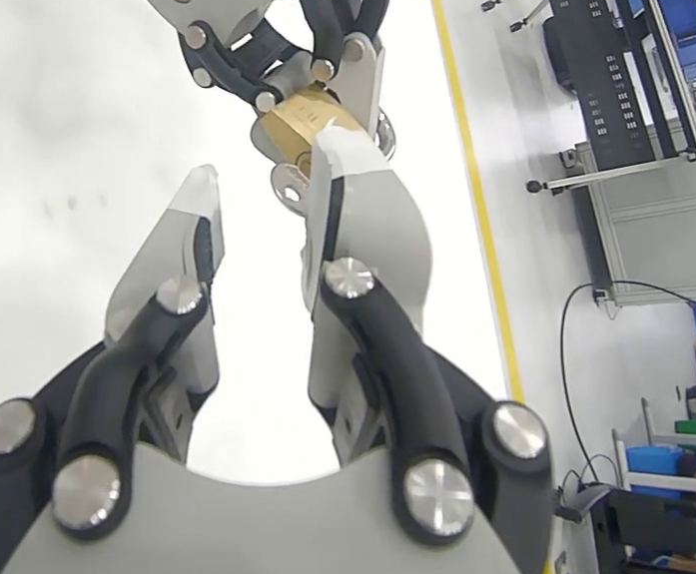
please estimate depth for the lock seen at <300, 125>
=> Roughly 0.16 m from the viewpoint.
please estimate depth for point <596, 101>
=> Roughly 2.27 m from the viewpoint.
please estimate depth for point <539, 29>
=> Roughly 3.00 m from the viewpoint.
